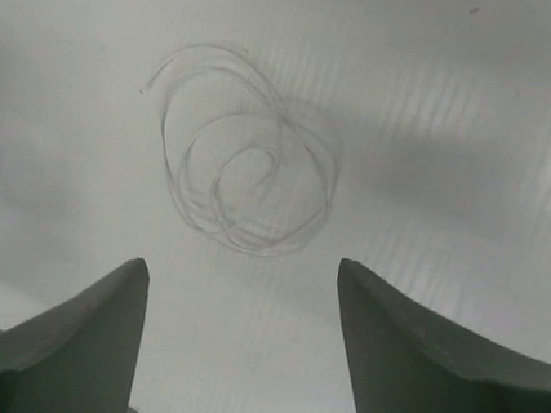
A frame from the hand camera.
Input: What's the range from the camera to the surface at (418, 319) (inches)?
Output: 3.9 in.
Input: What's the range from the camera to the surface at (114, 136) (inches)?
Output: 10.9 in.
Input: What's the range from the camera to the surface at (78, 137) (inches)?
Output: 11.3 in.
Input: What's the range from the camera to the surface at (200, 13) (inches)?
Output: 9.6 in.
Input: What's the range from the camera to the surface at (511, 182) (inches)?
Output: 8.0 in.
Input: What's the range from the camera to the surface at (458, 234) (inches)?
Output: 8.5 in.
